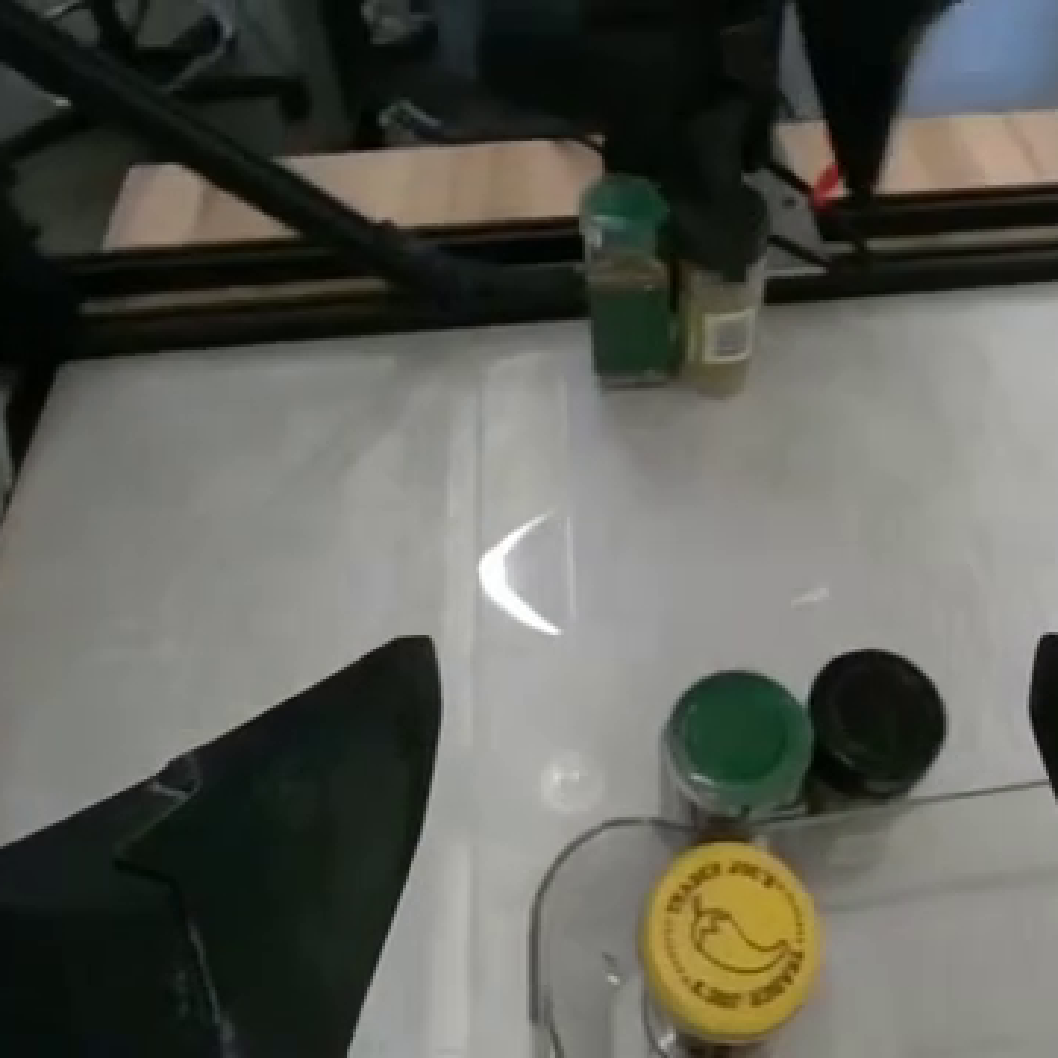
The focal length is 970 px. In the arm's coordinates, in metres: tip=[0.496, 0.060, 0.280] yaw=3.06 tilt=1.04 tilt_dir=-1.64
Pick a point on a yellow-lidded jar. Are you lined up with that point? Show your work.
Yellow-lidded jar: pixel (727, 938)
Spot straight below the gripper: (723, 1028)
Offset right in the picture ≈ 0.001 m
Offset up in the picture ≈ 0.021 m
Picture right, in the arm's axes = (cos(yaw), sin(yaw)) = (cos(3.06), sin(3.06)) = (-0.997, 0.082)
Picture up, in the arm's axes = (-sin(yaw), cos(yaw)) = (-0.082, -0.997)
Move = offset right × picture right + offset up × picture up = 0.001 × (-0.997, 0.082) + 0.021 × (-0.082, -0.997) = (-0.003, -0.021) m
New position = tip + move = (0.496, 0.060) + (-0.003, -0.021) = (0.493, 0.039) m
Distance to move = √((-0.003)² + (-0.021)²) = 0.021 m
Lined up (within 0.02 m)? 0.021 ≥ 0.02, so no
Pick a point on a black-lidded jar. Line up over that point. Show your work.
Black-lidded jar: pixel (877, 715)
Spot straight below the gripper: (723, 1028)
Offset right in the picture ≈ 0.051 m
Offset up in the picture ≈ 0.090 m
Picture right, in the arm's axes = (cos(yaw), sin(yaw)) = (cos(3.06), sin(3.06)) = (-0.997, 0.082)
Picture up, in the arm's axes = (-sin(yaw), cos(yaw)) = (-0.082, -0.997)
Move = offset right × picture right + offset up × picture up = 0.051 × (-0.997, 0.082) + 0.090 × (-0.082, -0.997) = (-0.058, -0.086) m
New position = tip + move = (0.496, 0.060) + (-0.058, -0.086) = (0.438, -0.026) m
Distance to move = √((-0.058)² + (-0.086)²) = 0.104 m
Lined up already (within 0.02 m)? 0.104 ≥ 0.02, so no
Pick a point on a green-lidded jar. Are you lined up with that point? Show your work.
Green-lidded jar: pixel (736, 745)
Spot straight below the gripper: (723, 1028)
Offset right in the picture ≈ 0.007 m
Offset up in the picture ≈ 0.079 m
Picture right, in the arm's axes = (cos(yaw), sin(yaw)) = (cos(3.06), sin(3.06)) = (-0.997, 0.082)
Picture up, in the arm's axes = (-sin(yaw), cos(yaw)) = (-0.082, -0.997)
Move = offset right × picture right + offset up × picture up = 0.007 × (-0.997, 0.082) + 0.079 × (-0.082, -0.997) = (-0.013, -0.078) m
New position = tip + move = (0.496, 0.060) + (-0.013, -0.078) = (0.483, -0.018) m
Distance to move = √((-0.013)² + (-0.078)²) = 0.079 m
Lined up (within 0.02 m)? 0.079 ≥ 0.02, so no
